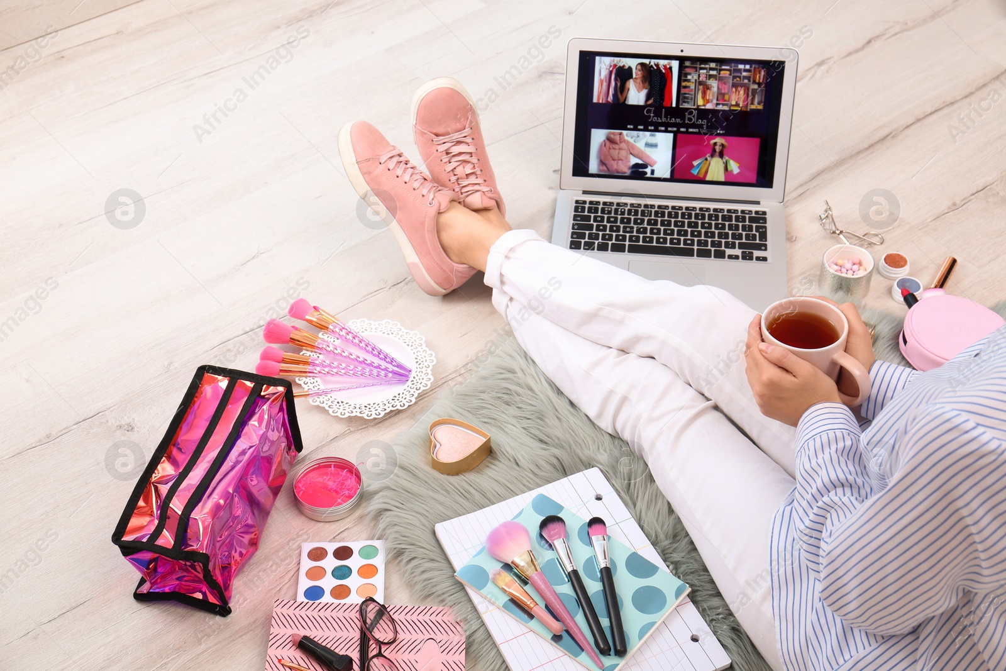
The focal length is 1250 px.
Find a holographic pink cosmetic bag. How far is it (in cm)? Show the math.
Pixel: (210, 487)
Opposite edges: (160, 600), (259, 377)
Apparent size = sqrt((259 - 160)**2 + (600 - 377)**2) = 244 px
True size ~ 24.5 cm
Depth = focal length * true size / apparent size = 1250 * 24.5 / 244 = 125.5 cm
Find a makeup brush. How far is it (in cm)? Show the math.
Pixel: (316, 344)
Opposite edges: (266, 327), (403, 374)
Apparent size = sqrt((403 - 266)**2 + (374 - 327)**2) = 145 px
True size ~ 17.2 cm
Depth = focal length * true size / apparent size = 1250 * 17.2 / 145 = 148.3 cm
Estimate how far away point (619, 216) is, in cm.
158.5
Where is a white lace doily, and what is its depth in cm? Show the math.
Pixel: (383, 392)
Opposite edges: (324, 407), (425, 343)
Apparent size = sqrt((425 - 324)**2 + (407 - 343)**2) = 120 px
True size ~ 14.2 cm
Depth = focal length * true size / apparent size = 1250 * 14.2 / 120 = 147.9 cm
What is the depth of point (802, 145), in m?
1.768
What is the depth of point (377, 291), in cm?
157.8
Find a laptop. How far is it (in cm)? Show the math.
Pixel: (679, 161)
Opposite edges: (617, 40), (759, 310)
Apparent size = sqrt((759 - 617)**2 + (310 - 40)**2) = 305 px
True size ~ 38.1 cm
Depth = focal length * true size / apparent size = 1250 * 38.1 / 305 = 156.1 cm
